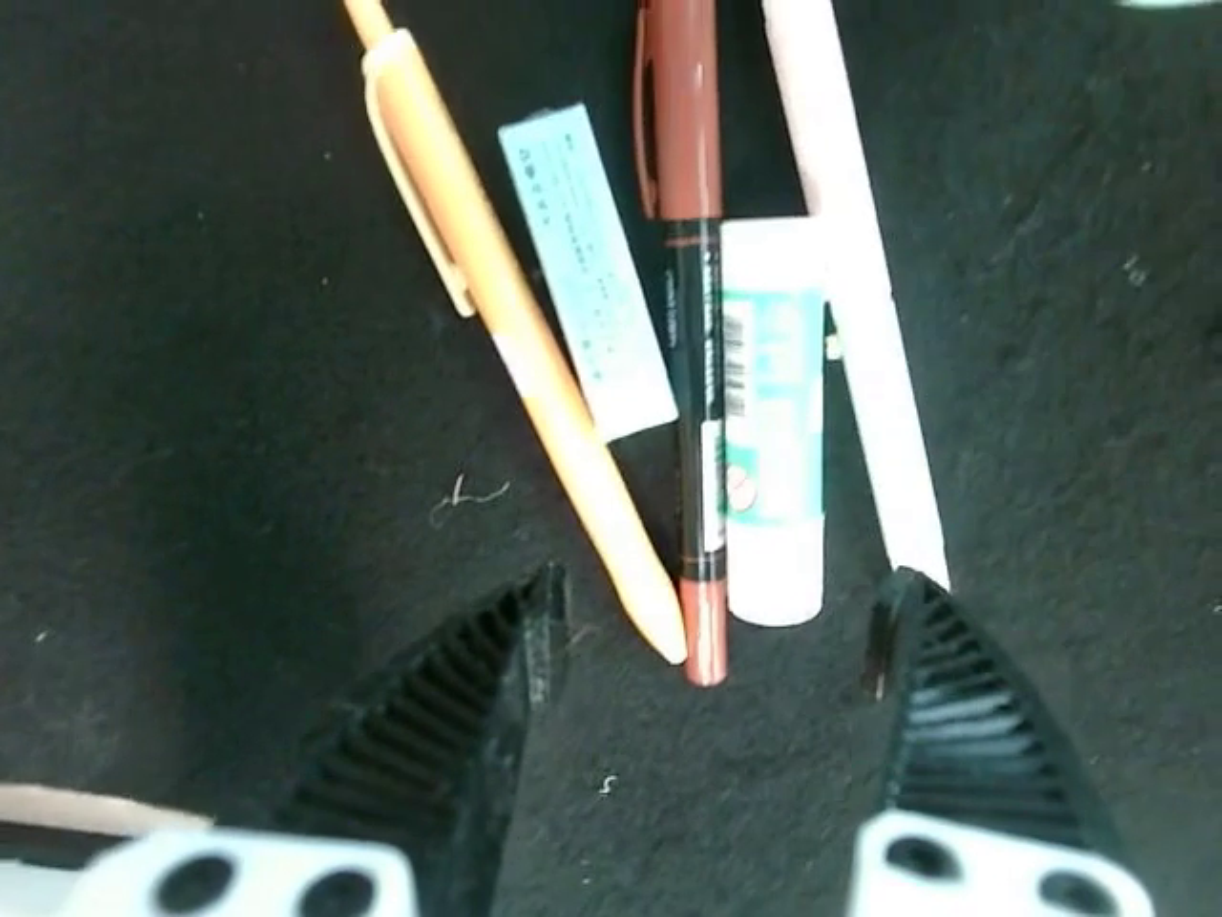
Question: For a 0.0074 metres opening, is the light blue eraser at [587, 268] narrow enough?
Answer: No.

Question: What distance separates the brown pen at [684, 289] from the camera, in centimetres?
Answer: 17.3 centimetres.

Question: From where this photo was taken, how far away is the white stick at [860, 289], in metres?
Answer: 0.183 metres.

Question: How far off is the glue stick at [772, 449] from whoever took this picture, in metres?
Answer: 0.176 metres.

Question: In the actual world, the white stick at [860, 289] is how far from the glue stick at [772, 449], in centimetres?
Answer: 4.0 centimetres.

